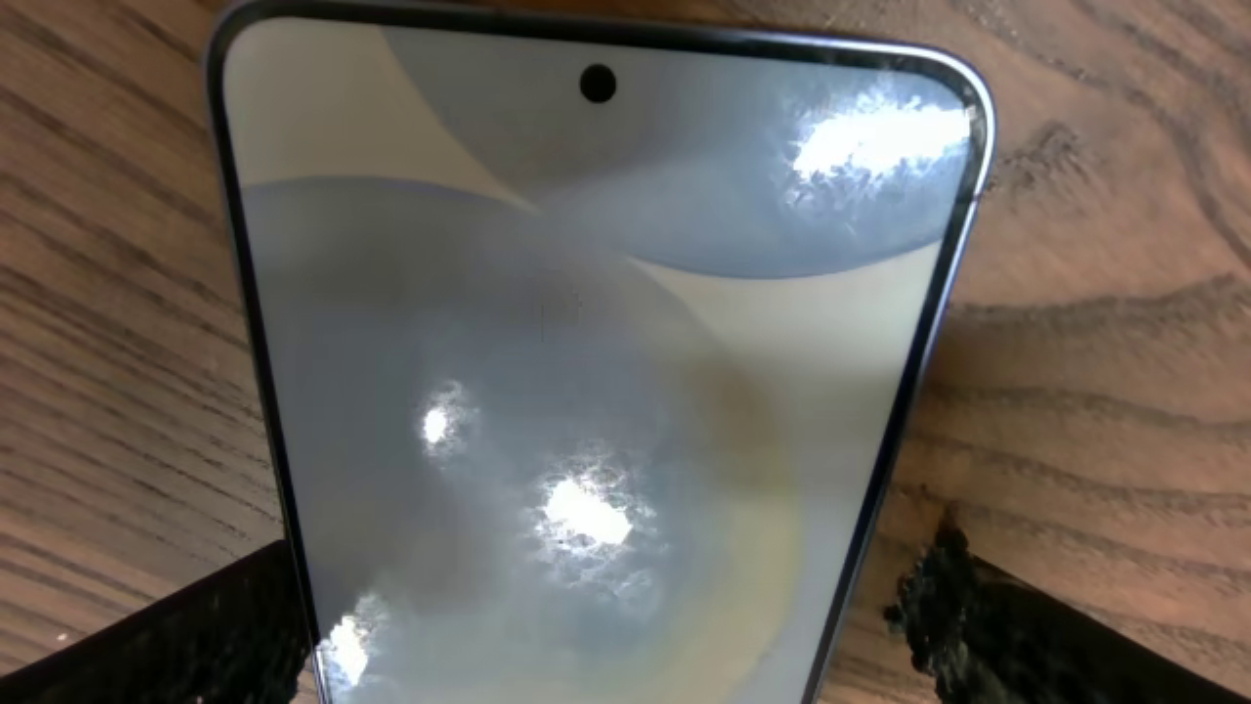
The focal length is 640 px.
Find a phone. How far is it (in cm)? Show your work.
Location: (587, 352)
Endpoints: (255, 351), (929, 351)
Apparent size = 929 - 255 = 674 px
Actual size ≈ 8.1 cm
Distance = focal length * actual size / apparent size = 640 * 8.1 / 674 = 7.7 cm
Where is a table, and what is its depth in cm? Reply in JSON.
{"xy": [1115, 411], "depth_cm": 8.2}
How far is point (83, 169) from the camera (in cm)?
7.1
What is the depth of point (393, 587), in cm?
8.9
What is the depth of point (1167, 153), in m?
0.07
